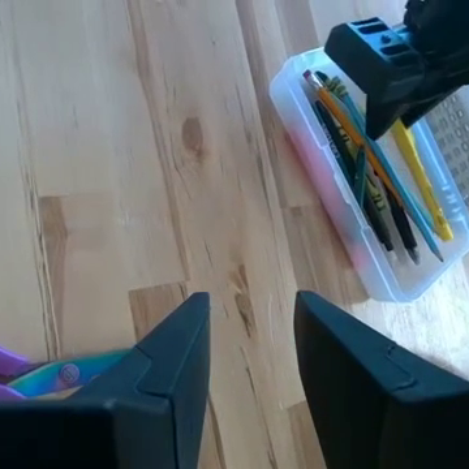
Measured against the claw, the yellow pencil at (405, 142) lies right.
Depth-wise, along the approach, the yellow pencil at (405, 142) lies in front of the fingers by 28.2 cm.
